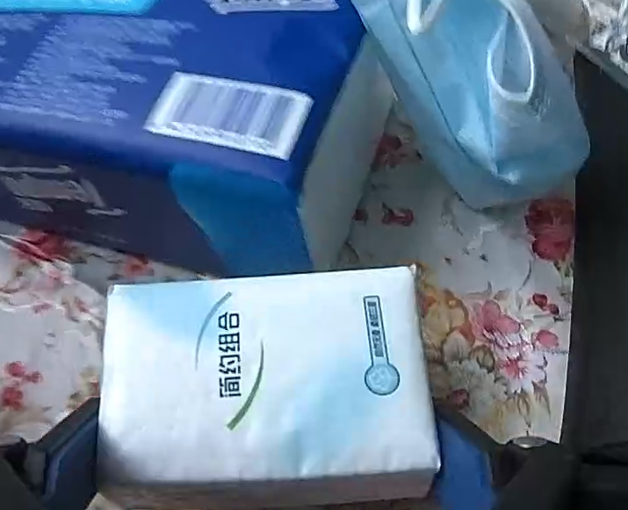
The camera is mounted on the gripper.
Input: Which object lies further away from the lens, the spot at pixel [530, 290] or the spot at pixel [119, 454]?
Output: The spot at pixel [530, 290].
Input: So how far away from us is the spot at pixel [132, 247] in this picture?
Output: 20 centimetres.
Input: Tell me the distance from the viewpoint to the spot at pixel [351, 300].
Output: 14 centimetres.
Input: distance from camera to the spot at pixel [161, 208]?
Output: 17 centimetres.
Input: I want to know how far the spot at pixel [58, 175] is from the camera.
Output: 18 centimetres.
